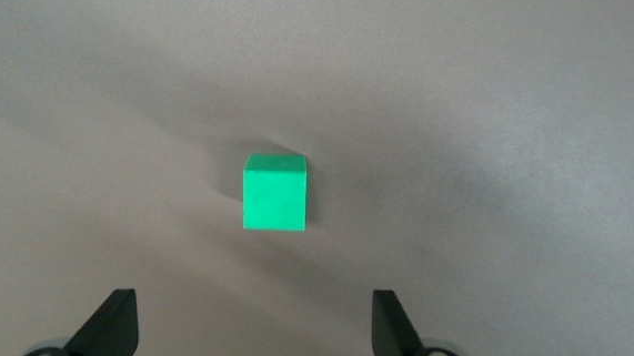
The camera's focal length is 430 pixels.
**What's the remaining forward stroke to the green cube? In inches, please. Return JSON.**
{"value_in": 2.3}

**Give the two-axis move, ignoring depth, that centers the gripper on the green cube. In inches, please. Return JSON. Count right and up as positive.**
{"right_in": 0.3, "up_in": 1.5}

